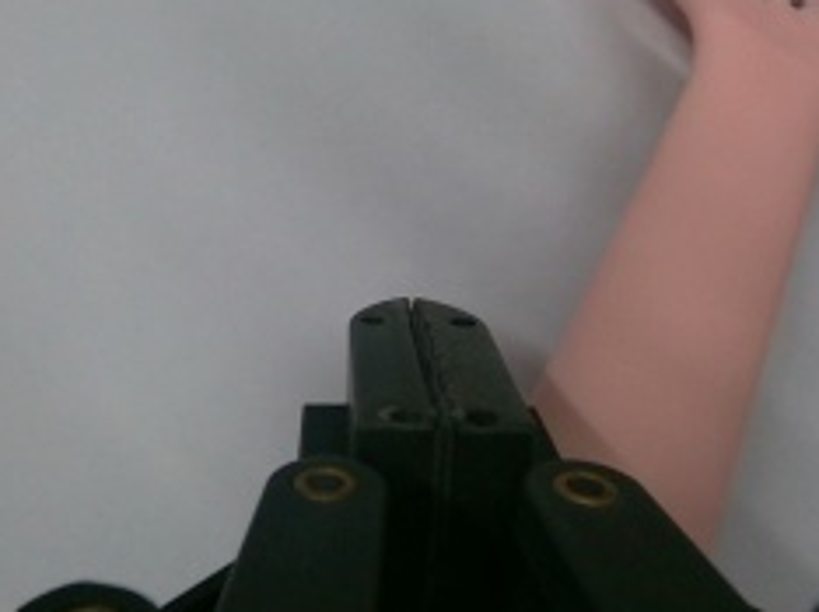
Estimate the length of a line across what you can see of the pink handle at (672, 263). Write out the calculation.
True size ≈ 2.2 cm
Endpoints: (613, 240), (779, 306)
Apparent size = √((779 − 613)² + (306 − 240)²) = 179 px
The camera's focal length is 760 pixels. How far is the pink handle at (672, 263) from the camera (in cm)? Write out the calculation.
Distance = focal length × true size ÷ apparent size = 760 × 2.2 ÷ 179 = 9.3 cm
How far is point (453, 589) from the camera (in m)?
0.08
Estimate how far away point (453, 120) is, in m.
0.13
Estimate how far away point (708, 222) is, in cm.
9.4
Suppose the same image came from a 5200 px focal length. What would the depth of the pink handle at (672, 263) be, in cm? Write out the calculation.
Distance = focal length × true size ÷ apparent size = 5200 × 2.2 ÷ 179 = 63.9 cm
